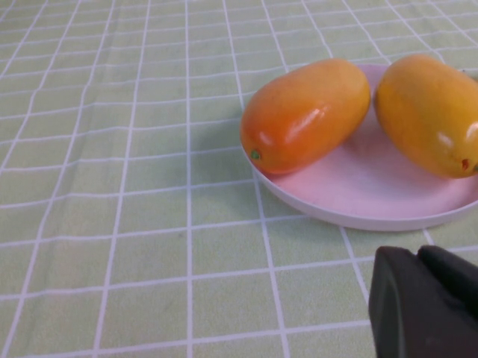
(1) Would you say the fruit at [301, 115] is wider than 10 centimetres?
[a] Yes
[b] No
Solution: b
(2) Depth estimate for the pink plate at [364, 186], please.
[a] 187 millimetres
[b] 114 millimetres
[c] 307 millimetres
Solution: c
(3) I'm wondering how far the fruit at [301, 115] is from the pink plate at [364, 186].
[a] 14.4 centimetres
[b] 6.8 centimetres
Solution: b
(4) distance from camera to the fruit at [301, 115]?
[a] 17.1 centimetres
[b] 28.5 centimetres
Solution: b
